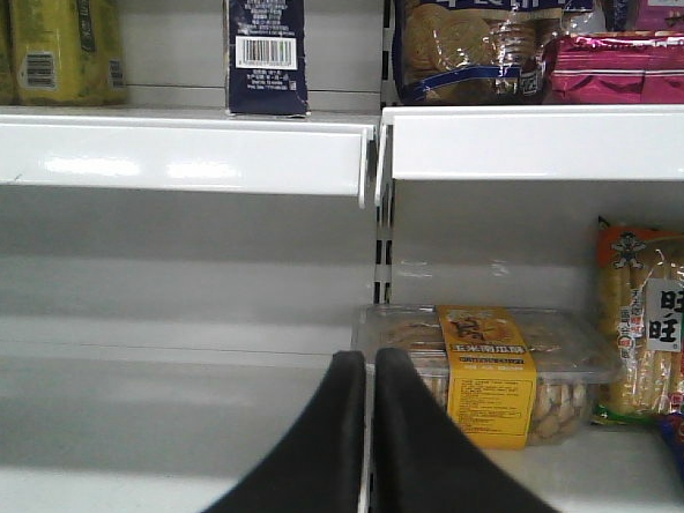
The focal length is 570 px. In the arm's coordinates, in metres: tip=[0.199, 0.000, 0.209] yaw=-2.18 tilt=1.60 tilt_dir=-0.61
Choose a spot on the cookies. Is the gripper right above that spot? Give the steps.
Cookies: pixel (267, 54)
Where the gripper would land: below the picture
Error right in the picture ≈ -0.050 m
Error up in the picture ≈ 0.210 m
Picture right, in the arm's axes = (cos(yaw), sin(yaw)) = (cos(-2.18), sin(-2.18)) = (-0.572, -0.820)
Picture up, in the arm's axes = (-sin(yaw), cos(yaw)) = (0.820, -0.572)
Move = error right * picture right + error up * picture up = -0.050 * (-0.572, -0.820) + 0.210 * (0.820, -0.572) = (0.201, -0.079) m
Goal = tip + move = (0.199, 0.000) + (0.201, -0.079) = (0.400, -0.079) m
Length of the move = sqrt(0.201^2 + (-0.079)^2) = 0.216 m
Lined up (within 0.02 m)? 0.216 >= 0.02, so no
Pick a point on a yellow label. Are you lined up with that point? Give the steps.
Yellow label: pixel (489, 372)
Where the gripper would land: below the picture
Error right in the picture ≈ 0.110 m
Error up in the picture ≈ 0.314 m
Picture right, in the arm's axes = (cos(yaw), sin(yaw)) = (cos(-2.18), sin(-2.18)) = (-0.572, -0.820)
Picture up, in the arm's axes = (-sin(yaw), cos(yaw)) = (0.820, -0.572)
Move = error right * picture right + error up * picture up = 0.110 * (-0.572, -0.820) + 0.314 * (0.820, -0.572) = (0.195, -0.270) m
Goal = tip + move = (0.199, 0.000) + (0.195, -0.270) = (0.394, -0.270) m
Length of the move = sqrt(0.195^2 + (-0.270)^2) = 0.333 m
Lined up (within 0.02 m)? 0.333 >= 0.02, so no
